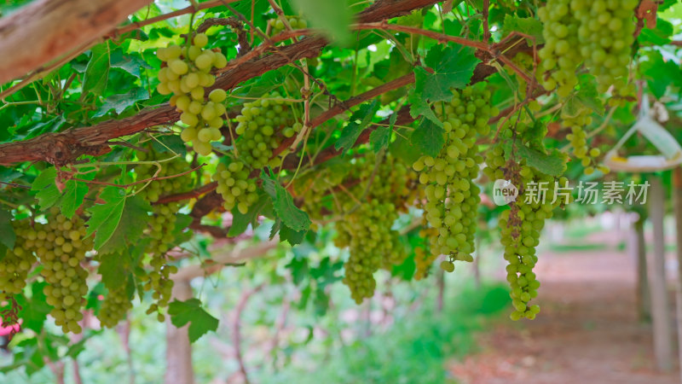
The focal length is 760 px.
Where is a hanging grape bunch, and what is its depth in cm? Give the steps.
Pixel: (455, 175)
Edge pixels: (445, 269), (467, 88)
Size in pixels = √((467 - 445)² + (269 - 88)²) = 182 px
Actual size ≈ 28.0 cm
Depth = focal length · actual size / size in pixels = 760 · 28.0 / 182 = 116.9 cm
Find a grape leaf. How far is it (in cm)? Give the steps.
Pixel: (445, 72)
Edge pixels: (418, 92), (473, 49)
Size in pixels = √((473 - 418)² + (92 - 49)²) = 70 px
Actual size ≈ 10.6 cm
Depth = focal length · actual size / size in pixels = 760 · 10.6 / 70 = 115.1 cm
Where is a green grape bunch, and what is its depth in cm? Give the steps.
Pixel: (523, 212)
Edge pixels: (519, 116), (526, 317)
Size in pixels = √((526 - 519)² + (317 - 116)²) = 201 px
Actual size ≈ 30.5 cm
Depth = focal length · actual size / size in pixels = 760 · 30.5 / 201 = 115.3 cm
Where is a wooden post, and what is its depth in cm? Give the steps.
Pixel: (660, 282)
Edge pixels: (655, 176), (663, 370)
Size in pixels = √((663 - 655)² + (370 - 176)²) = 194 px
Actual size ≈ 110.6 cm
Depth = focal length · actual size / size in pixels = 760 · 110.6 / 194 = 433.3 cm
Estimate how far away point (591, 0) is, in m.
0.924
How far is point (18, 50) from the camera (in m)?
0.791
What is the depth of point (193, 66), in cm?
98.5
